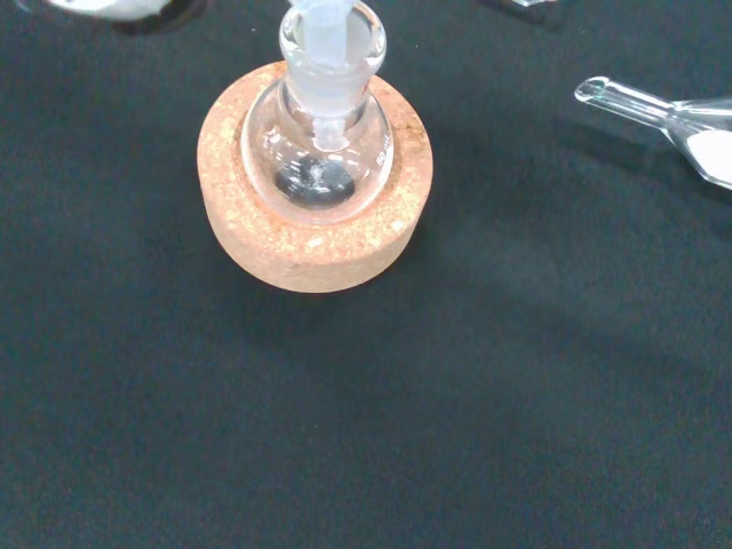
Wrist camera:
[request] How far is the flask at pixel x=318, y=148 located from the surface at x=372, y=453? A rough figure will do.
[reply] 4 inches
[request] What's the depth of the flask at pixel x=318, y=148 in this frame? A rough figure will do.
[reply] 8 inches
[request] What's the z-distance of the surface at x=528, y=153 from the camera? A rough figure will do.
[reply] 11 inches
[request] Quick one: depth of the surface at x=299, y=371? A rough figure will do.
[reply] 9 inches
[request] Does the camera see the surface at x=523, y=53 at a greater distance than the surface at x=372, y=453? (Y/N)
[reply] Y
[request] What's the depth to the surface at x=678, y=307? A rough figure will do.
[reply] 10 inches
